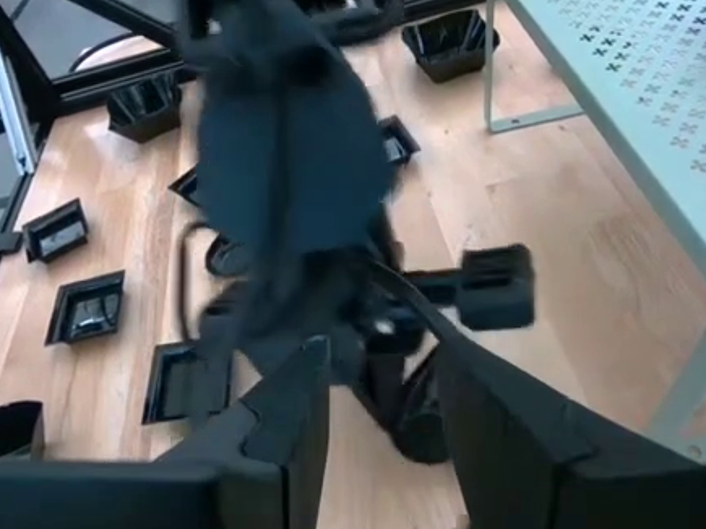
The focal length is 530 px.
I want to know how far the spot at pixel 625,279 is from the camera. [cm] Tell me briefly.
Roughly 36.6 cm.

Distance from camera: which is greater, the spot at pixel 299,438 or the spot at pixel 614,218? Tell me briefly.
That's the spot at pixel 614,218.

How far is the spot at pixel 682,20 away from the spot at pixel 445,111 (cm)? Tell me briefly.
Just about 24.7 cm.

